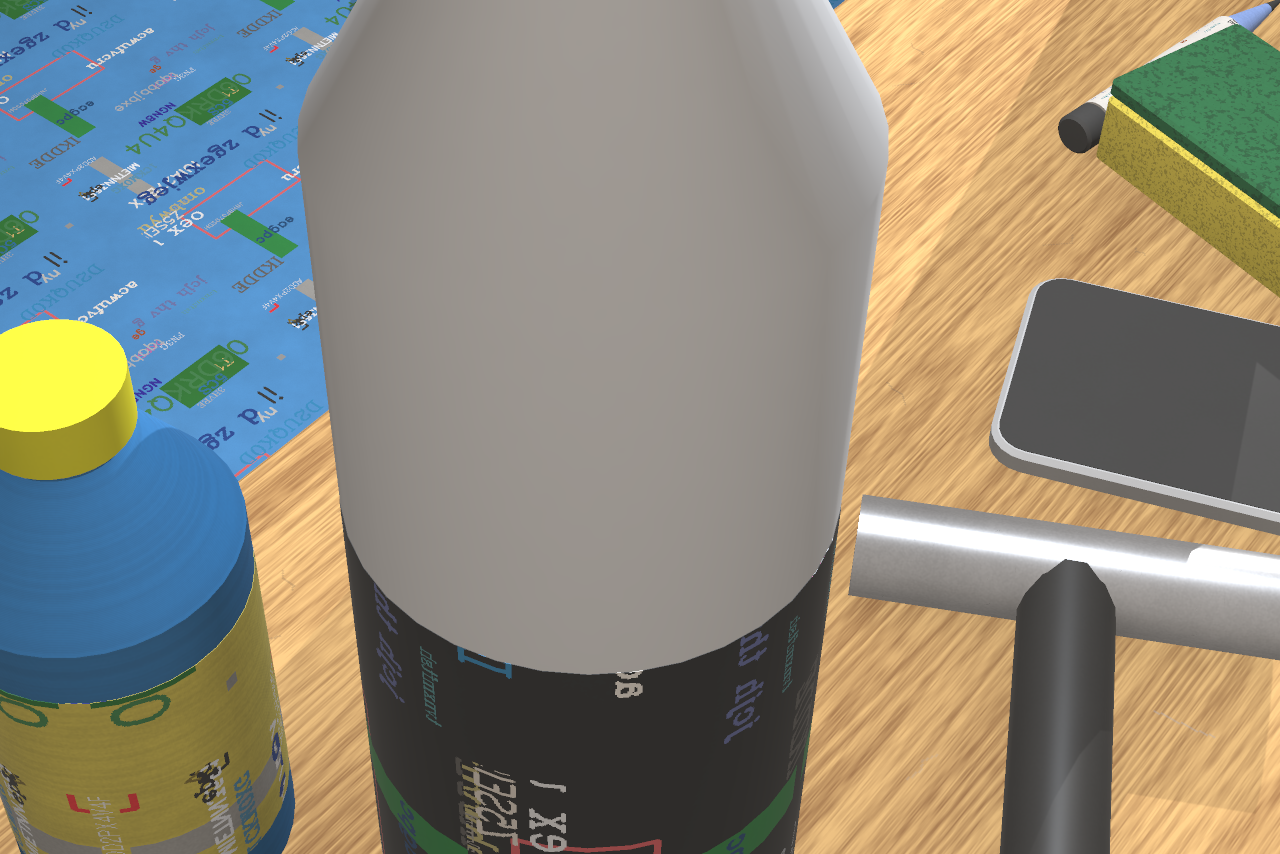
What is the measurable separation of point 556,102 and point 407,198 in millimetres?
26

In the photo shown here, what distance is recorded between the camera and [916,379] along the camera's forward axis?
0.608m

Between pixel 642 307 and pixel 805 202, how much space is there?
0.028 metres

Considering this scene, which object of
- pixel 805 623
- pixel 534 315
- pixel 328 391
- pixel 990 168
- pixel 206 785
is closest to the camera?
pixel 534 315

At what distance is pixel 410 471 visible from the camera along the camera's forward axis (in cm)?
31.8

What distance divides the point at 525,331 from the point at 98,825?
212 mm

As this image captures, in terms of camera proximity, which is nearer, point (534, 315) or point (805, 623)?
point (534, 315)

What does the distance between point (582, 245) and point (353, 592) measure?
0.375 ft

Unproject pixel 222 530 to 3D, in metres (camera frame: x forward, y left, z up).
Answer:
(0.421, 0.084, -0.021)

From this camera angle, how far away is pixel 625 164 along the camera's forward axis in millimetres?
277

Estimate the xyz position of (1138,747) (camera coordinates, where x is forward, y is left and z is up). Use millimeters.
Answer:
(520, -123, -79)

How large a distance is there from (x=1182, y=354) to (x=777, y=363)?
1.095ft

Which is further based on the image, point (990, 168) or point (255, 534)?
point (990, 168)

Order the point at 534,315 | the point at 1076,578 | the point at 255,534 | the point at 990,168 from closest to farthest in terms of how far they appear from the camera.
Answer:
the point at 534,315 → the point at 1076,578 → the point at 255,534 → the point at 990,168

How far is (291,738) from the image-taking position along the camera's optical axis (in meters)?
0.516

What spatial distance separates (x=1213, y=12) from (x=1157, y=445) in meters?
0.226

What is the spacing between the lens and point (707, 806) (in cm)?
37.6

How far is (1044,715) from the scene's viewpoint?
496 millimetres

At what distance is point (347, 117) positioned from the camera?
29.4cm

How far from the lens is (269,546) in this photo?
55.9 centimetres

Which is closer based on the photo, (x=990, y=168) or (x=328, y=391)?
(x=328, y=391)

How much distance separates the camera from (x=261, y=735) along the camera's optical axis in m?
0.460

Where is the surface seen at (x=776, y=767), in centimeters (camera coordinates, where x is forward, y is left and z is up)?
(38.8, -2.5, -6.3)
